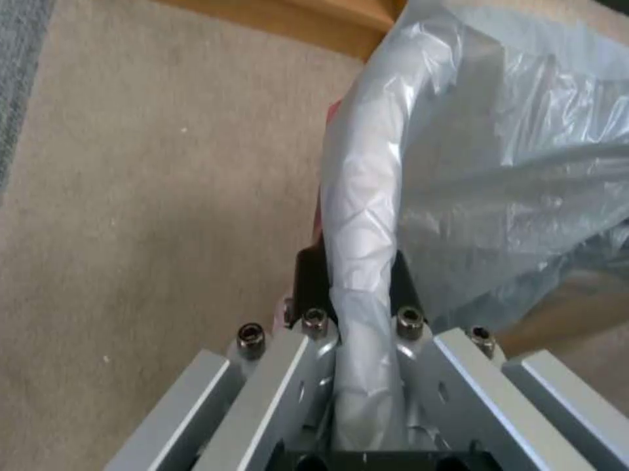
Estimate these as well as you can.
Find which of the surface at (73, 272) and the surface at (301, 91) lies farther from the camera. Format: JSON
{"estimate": "surface at (301, 91)"}
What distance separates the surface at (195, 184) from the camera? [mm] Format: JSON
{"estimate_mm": 356}
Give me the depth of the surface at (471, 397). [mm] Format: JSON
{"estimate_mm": 71}
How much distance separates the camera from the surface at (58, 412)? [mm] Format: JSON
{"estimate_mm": 260}
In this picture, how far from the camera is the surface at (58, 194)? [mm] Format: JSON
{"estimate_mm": 307}
